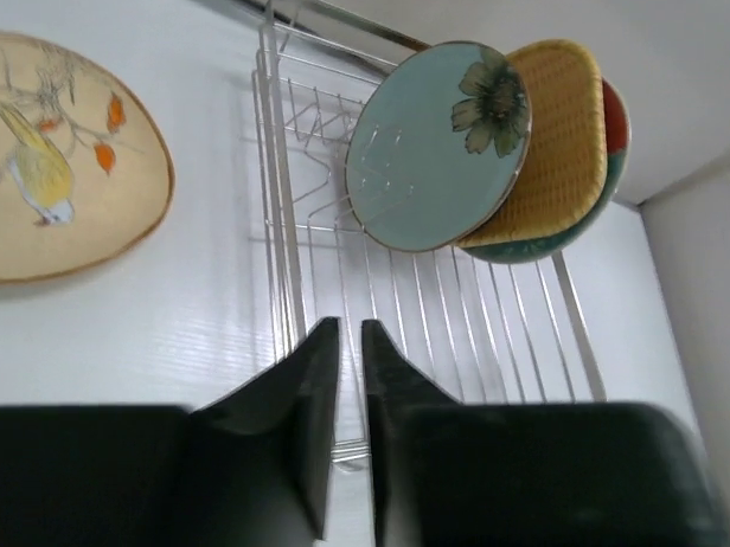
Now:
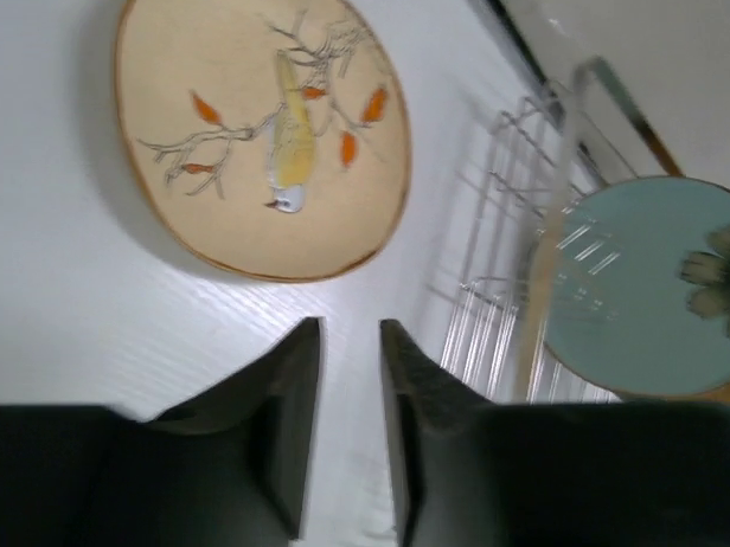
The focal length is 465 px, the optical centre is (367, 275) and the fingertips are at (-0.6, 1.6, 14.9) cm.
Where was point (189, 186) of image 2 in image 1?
out of view
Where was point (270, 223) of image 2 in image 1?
[45, 236]
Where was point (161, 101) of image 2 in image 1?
out of view
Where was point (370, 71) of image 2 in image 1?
[96, 88]
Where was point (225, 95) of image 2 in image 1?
out of view
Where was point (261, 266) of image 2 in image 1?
[43, 271]
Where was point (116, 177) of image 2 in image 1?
out of view
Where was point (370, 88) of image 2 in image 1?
[105, 101]
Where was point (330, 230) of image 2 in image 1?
[109, 223]
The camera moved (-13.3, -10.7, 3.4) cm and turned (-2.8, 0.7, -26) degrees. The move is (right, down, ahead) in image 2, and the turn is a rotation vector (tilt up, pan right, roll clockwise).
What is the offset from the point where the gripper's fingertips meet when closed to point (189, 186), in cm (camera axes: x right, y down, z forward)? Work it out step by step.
Same point in image 1: out of view, so can't triangulate
Depth by eye ≈ 25.3 cm
Right of the camera = (x − centre x) × depth / focal length = (189 − 367) × 25.3 / 465 = -9.7 cm
Down from the camera = (y − centre y) × depth / focal length = (186 − 275) × 25.3 / 465 = -4.8 cm
From the fingertips = (right, down, depth) − fingertips = (-9.7, -4.8, 25.3) − (-0.6, 1.6, 14.9) = (-9.1, -6.4, 10.4) cm
If I closed now, would that point be between the fingertips? no
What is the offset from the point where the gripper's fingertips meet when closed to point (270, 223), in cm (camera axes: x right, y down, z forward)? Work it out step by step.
Same point in image 1: (45, 236)
Lens distortion: small
Without the rotation = (45, 236) rotated by (2.8, -0.7, 26) degrees = (89, 72)
Shift in x = 89 − 270 = -181 px
Pixels from centre = 89 − 367 = -278 px
Depth = (focal length × move right − pixels from centre × move ahead) / shift = (465 × (-13.3) − (-278) × 3.4) / (-181) = (-6184.5 − (-945.2)) / (-181) = -5239.3 / (-181) = 28.9 cm
Right of the camera = (x − centre x) × depth / focal length = (270 − 367) × 28.9 / 465 = -6.0 cm
Down from the camera = (y − centre y) × depth / focal length = (223 − 275) × 28.9 / 465 = -3.2 cm
From the fingertips = (right, down, depth) − fingertips = (-6.0, -3.2, 28.9) − (-0.6, 1.6, 14.9) = (-5.4, -4.8, 14.0) cm
If I closed now, would that point be between the fingertips? no
